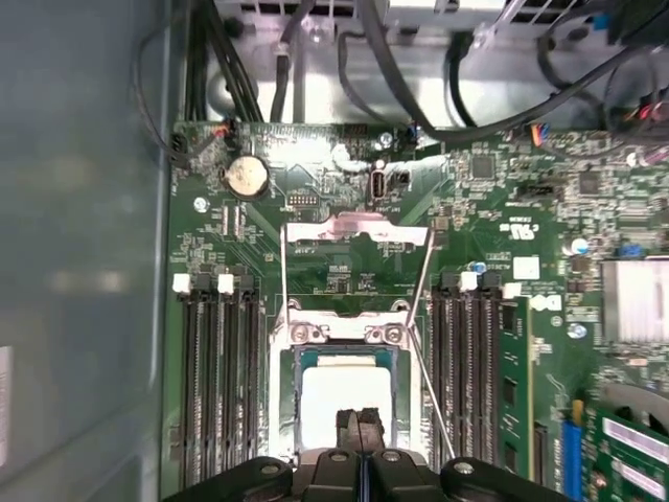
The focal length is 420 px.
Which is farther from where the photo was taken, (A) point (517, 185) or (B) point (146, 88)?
(A) point (517, 185)

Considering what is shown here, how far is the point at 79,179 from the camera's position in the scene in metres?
0.14

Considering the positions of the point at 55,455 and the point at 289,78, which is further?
the point at 289,78

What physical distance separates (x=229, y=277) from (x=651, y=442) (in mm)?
186

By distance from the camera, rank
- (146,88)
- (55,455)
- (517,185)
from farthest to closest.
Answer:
(517,185)
(146,88)
(55,455)

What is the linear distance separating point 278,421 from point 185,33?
21.6 centimetres

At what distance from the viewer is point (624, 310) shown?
20.7 cm

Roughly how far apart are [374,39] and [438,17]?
2.4 centimetres

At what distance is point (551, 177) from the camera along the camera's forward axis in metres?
0.22

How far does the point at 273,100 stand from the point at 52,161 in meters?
0.13

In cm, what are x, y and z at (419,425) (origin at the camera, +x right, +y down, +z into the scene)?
(4.4, 8.5, 20.8)

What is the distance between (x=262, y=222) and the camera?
0.697ft

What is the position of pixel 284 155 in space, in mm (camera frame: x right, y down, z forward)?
(-25, -53, 215)

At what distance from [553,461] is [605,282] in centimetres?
9.6

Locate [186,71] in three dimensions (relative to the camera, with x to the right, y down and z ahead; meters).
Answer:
(-0.083, -0.104, 0.232)

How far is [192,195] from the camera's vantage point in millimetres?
212

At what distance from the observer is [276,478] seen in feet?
0.31

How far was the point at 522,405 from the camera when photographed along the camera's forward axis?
185mm

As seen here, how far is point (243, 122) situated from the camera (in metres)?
0.22

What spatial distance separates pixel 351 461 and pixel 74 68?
146 mm

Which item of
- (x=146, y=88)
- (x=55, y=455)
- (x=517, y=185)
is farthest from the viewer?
(x=517, y=185)

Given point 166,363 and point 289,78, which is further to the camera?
point 289,78

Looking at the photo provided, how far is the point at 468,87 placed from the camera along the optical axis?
23.5 cm
